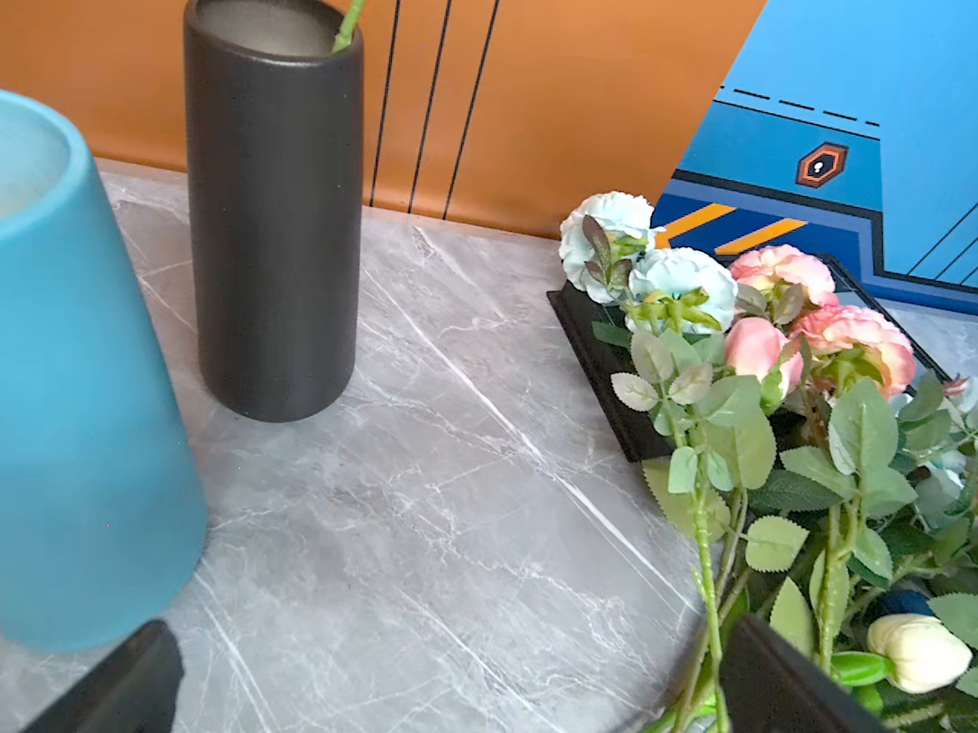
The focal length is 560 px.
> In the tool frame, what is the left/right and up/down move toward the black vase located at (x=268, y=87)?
Left by 7.1 cm, then up by 6.9 cm.
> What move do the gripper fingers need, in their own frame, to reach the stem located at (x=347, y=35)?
Left by 4.3 cm, then up by 8.5 cm, then forward by 18.5 cm.
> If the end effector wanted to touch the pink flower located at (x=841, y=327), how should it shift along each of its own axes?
Right by 27.1 cm, then down by 8.7 cm, then forward by 28.8 cm.
